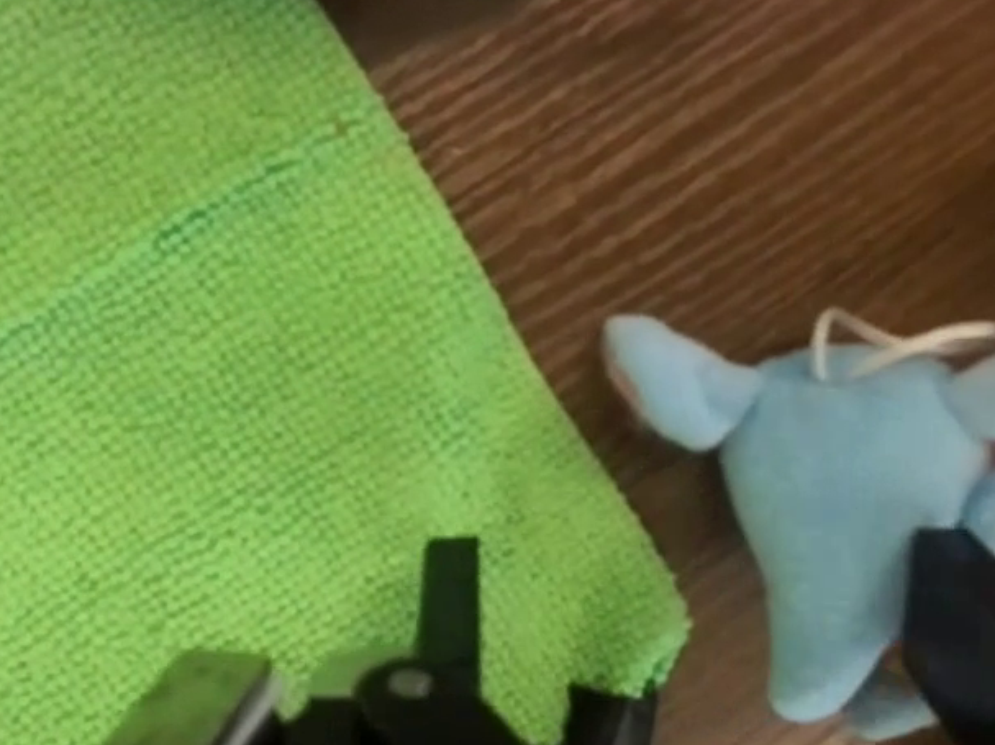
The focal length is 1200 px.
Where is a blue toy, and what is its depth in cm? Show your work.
Position in the image: (848, 495)
Edge pixels: (867, 345), (871, 741)
Apparent size = sqrt((871 - 867)**2 + (741 - 345)**2) = 396 px
True size ~ 6.0 cm
Depth = focal length * true size / apparent size = 1200 * 6.0 / 396 = 18.2 cm
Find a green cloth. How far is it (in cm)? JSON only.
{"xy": [35, 456], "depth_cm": 16.9}
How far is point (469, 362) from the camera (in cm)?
17.6
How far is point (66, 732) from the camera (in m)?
0.177
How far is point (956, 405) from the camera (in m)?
0.163
